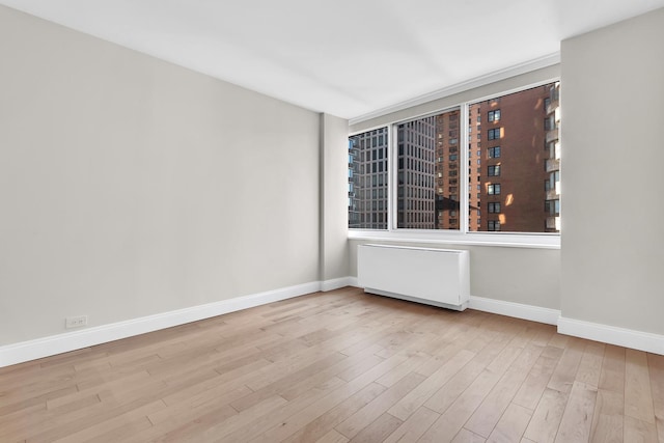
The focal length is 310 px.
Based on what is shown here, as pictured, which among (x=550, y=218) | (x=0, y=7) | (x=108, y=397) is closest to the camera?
(x=108, y=397)

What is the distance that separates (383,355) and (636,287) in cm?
226

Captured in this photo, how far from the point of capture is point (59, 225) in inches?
105

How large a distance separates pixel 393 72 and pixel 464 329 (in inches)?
115

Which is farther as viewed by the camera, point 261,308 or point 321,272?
point 321,272

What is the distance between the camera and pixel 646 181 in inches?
103

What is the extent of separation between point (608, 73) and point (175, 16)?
12.6ft

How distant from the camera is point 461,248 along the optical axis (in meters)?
3.94

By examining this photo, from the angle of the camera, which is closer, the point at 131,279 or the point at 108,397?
the point at 108,397

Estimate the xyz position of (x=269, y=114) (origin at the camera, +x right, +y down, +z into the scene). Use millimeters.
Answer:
(-854, -1454, 4184)

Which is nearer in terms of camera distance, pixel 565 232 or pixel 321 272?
pixel 565 232

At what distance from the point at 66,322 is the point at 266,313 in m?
1.86

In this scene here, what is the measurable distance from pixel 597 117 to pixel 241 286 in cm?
417

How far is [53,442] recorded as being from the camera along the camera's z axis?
1588 mm

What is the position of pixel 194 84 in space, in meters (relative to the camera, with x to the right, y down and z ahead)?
(-1.55, -1.55, 3.47)

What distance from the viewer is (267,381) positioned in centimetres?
218

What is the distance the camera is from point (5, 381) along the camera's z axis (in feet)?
7.18

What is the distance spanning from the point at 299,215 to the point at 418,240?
177 centimetres

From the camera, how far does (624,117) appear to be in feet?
8.91

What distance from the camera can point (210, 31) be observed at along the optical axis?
9.07 ft

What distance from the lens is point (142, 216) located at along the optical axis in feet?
10.2

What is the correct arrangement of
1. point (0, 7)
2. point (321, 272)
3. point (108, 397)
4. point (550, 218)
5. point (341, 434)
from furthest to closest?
point (321, 272) → point (550, 218) → point (0, 7) → point (108, 397) → point (341, 434)

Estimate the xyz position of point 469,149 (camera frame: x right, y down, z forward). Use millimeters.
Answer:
(1824, -950, 4078)
